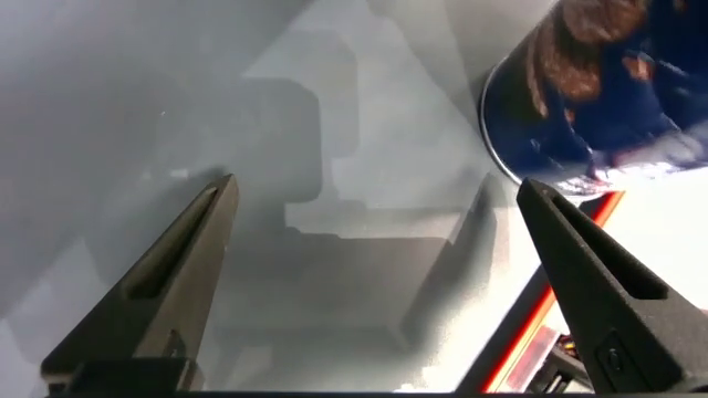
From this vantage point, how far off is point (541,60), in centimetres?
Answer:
roughly 11.1 centimetres
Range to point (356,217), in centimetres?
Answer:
roughly 13.5 centimetres
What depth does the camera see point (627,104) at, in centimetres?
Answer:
roughly 8.9 centimetres
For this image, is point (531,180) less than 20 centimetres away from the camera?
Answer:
yes
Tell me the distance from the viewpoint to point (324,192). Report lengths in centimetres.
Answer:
roughly 13.6 centimetres
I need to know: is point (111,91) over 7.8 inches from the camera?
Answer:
no
